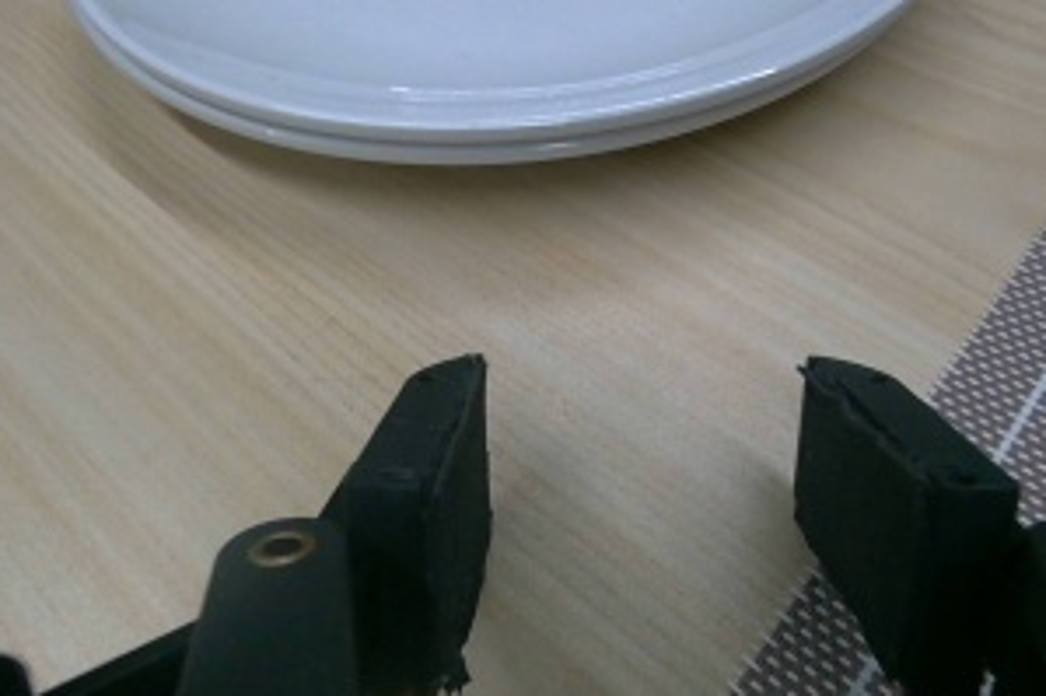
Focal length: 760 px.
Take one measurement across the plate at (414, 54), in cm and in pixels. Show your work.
Physical span ≈ 13.7 cm
Edge pixels: (106, 54), (851, 54)
Span in pixels = 851 − 106 = 745 px
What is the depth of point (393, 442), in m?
0.075
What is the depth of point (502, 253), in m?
0.139
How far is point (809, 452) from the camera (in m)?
0.088
